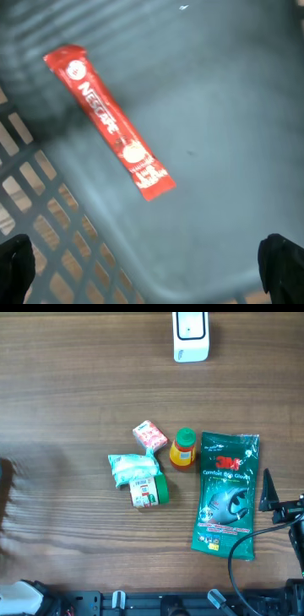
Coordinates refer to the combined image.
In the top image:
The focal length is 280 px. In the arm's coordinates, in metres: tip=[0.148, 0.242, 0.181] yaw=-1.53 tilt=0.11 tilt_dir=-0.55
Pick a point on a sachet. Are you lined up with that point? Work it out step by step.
Sachet: at (109, 121)
Going straight down, the gripper lands at: (138, 127)
Error right in the image: about -0.026 m
Error up in the image: about 0.006 m
Image right, in the arm's axes = (cos(yaw), sin(yaw)) = (cos(-1.53), sin(-1.53)) = (0.041, -0.999)
Image up, in the arm's axes = (-sin(yaw), cos(yaw)) = (0.999, 0.041)
Move = error right * image right + error up * image up = -0.026 * (0.041, -0.999) + 0.006 * (0.999, 0.041) = (0.005, 0.026) m
New position = tip + move = (0.148, 0.242) + (0.005, 0.026) = (0.153, 0.268) m
Distance to move = sqrt(0.005^2 + 0.026^2) = 0.026 m
Lined up (within 0.02 m)? 0.026 >= 0.02, so no
